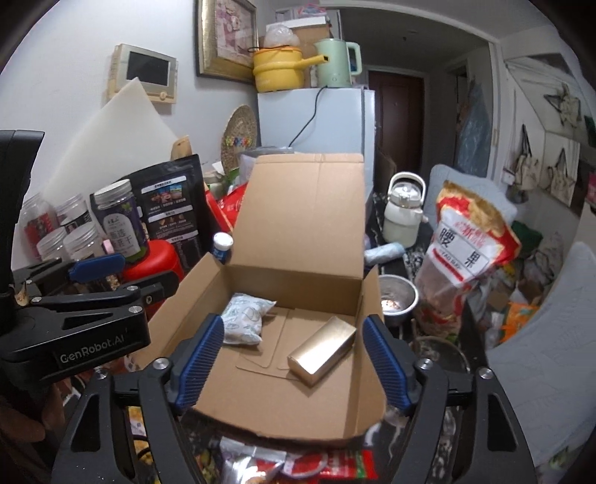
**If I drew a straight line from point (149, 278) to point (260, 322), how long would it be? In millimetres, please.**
Looks like 244 millimetres.

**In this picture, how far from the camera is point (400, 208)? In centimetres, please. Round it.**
Roughly 50 centimetres.

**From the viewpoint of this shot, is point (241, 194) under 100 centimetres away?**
yes

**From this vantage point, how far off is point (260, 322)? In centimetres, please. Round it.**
Depth: 35 centimetres.

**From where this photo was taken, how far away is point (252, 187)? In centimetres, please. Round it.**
Estimated at 44 centimetres.

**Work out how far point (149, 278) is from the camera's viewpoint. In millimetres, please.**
I'd say 127 millimetres.

